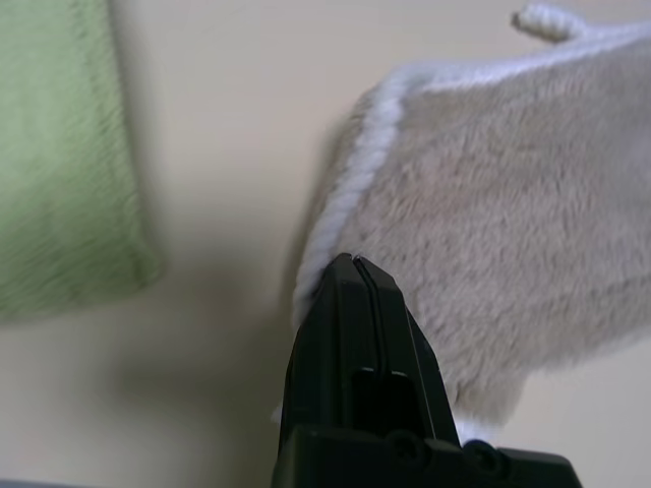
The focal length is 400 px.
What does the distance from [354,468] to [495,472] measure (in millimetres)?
22

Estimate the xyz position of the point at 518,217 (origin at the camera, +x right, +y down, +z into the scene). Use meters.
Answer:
(0.073, -0.011, 0.151)

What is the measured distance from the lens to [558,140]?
0.510 feet

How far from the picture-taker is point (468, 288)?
14.6 cm

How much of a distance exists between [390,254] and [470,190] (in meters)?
0.039

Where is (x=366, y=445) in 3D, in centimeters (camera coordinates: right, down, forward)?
(0.6, 2.9, 5.9)

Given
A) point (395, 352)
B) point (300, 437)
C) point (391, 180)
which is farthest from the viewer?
point (391, 180)

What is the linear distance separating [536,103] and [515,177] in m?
0.032

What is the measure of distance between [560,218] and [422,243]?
0.059 m

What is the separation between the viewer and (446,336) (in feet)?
0.473

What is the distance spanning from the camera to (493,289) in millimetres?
148

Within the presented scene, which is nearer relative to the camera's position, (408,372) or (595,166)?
(408,372)

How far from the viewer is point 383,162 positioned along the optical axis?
0.459 ft

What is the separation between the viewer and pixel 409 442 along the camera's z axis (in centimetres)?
6.2

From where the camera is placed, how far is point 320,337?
0.085m

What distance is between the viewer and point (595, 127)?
159 mm

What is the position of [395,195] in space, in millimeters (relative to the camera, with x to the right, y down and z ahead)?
(24, -18, 140)

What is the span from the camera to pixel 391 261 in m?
0.140

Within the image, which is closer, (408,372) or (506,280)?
(408,372)

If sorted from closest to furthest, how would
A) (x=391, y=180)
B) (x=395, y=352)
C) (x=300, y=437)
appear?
(x=300, y=437) → (x=395, y=352) → (x=391, y=180)

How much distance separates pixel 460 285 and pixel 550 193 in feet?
0.170

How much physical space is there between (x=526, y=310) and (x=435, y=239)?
4.6 cm

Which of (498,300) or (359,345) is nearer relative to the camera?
(359,345)
